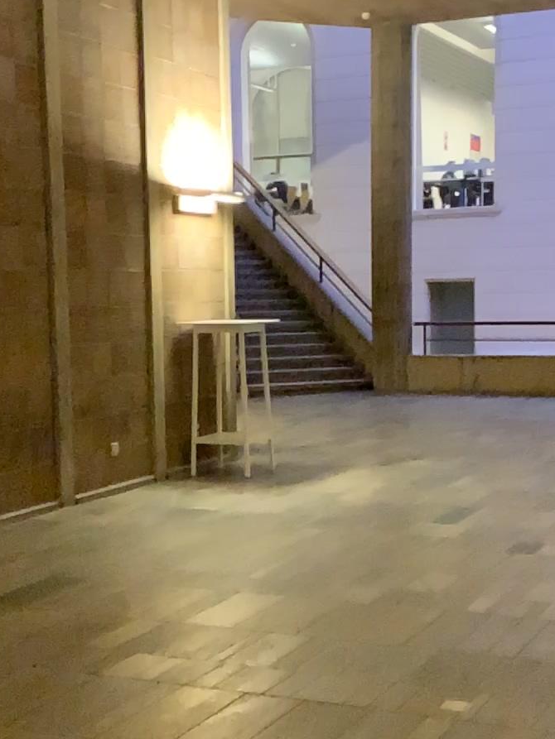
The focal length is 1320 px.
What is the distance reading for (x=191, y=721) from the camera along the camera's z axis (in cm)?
429

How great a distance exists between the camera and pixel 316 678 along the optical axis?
4709 millimetres

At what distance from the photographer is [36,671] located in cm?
484

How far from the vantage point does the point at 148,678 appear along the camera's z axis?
15.6 ft
